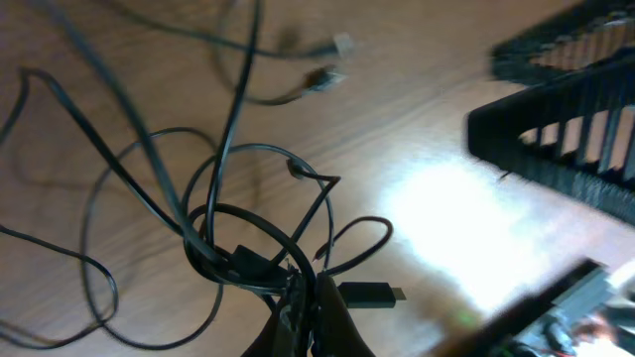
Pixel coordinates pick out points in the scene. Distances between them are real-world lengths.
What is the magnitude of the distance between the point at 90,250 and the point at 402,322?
1.110ft

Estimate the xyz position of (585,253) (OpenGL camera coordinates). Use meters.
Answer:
(0.388, -0.108, -0.462)

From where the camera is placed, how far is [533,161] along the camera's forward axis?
0.299 ft

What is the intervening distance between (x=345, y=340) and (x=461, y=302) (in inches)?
16.25

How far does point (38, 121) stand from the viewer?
0.829 ft

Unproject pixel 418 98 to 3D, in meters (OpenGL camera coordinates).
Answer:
(0.107, 0.086, -0.344)

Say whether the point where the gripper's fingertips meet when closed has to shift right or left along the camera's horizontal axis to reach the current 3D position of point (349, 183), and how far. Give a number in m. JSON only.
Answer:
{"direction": "right", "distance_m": 0.034}

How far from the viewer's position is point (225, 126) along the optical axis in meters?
0.29

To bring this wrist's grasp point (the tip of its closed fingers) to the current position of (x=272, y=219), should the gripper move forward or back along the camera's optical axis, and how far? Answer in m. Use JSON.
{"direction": "forward", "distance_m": 0.225}

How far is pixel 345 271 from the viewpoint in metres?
0.35

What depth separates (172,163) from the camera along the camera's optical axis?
286mm

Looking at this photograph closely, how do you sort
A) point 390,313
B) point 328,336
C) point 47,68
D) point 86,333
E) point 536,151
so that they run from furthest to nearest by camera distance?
point 390,313 > point 86,333 > point 47,68 > point 536,151 > point 328,336

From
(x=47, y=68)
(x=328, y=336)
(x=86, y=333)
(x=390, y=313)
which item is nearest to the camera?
(x=328, y=336)

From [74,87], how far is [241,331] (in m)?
0.27

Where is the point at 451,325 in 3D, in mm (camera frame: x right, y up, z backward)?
(172, -189, -411)

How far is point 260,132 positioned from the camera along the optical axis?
0.995ft

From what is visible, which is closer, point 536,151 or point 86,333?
point 536,151

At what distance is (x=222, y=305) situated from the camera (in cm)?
32.0

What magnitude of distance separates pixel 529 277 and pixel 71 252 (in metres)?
0.53

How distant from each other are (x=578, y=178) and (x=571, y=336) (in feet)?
1.63

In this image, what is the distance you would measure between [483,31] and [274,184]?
286 mm

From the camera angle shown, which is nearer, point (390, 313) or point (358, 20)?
point (358, 20)

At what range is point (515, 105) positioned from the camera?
0.291 ft

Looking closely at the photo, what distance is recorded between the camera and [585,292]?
17.49 inches

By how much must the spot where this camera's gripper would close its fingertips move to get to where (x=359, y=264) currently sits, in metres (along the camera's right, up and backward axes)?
(0.047, -0.061, -0.262)

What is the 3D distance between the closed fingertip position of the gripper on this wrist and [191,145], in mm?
232
